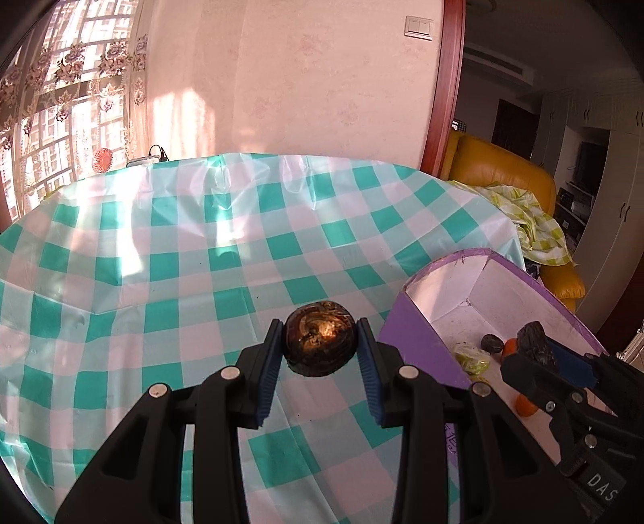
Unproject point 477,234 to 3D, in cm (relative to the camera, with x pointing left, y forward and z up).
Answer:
(-28.3, 38.4, 5.5)

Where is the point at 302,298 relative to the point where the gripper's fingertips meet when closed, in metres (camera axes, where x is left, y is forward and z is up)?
(0.028, 0.242, -0.015)

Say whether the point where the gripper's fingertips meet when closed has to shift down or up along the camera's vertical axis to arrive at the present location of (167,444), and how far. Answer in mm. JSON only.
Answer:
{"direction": "down", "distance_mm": 18}

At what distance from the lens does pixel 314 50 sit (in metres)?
0.624

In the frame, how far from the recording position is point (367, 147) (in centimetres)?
75.1

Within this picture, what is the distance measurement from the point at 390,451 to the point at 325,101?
920mm

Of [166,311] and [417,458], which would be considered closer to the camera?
[417,458]

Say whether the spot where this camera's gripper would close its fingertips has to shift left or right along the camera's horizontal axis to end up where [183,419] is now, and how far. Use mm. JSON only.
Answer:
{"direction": "left", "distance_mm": 47}

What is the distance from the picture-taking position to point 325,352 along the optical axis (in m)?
0.104

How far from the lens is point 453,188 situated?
1.457 feet

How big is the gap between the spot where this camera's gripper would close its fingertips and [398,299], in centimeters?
12.3

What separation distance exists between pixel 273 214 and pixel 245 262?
0.401 feet

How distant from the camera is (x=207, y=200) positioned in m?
0.437

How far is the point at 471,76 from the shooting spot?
2846 mm

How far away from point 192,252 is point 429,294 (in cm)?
39.6

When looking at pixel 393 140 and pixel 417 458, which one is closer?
pixel 417 458

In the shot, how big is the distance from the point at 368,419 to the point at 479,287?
0.965ft

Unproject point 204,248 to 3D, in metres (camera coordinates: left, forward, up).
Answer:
(0.215, 0.424, 0.030)

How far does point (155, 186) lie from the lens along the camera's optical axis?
0.381 m

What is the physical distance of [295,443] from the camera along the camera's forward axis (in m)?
0.197

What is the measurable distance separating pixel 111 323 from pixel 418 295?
17.19 inches

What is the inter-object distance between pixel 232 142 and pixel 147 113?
0.456 meters

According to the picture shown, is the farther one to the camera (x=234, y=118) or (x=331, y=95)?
(x=234, y=118)

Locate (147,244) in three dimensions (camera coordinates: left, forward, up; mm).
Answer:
(316, 373, 37)

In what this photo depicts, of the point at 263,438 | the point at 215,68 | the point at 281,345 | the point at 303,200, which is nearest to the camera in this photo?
the point at 281,345

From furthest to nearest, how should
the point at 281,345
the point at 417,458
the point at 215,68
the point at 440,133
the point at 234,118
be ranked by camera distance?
the point at 234,118, the point at 215,68, the point at 440,133, the point at 281,345, the point at 417,458

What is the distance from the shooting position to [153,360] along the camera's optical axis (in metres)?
0.243
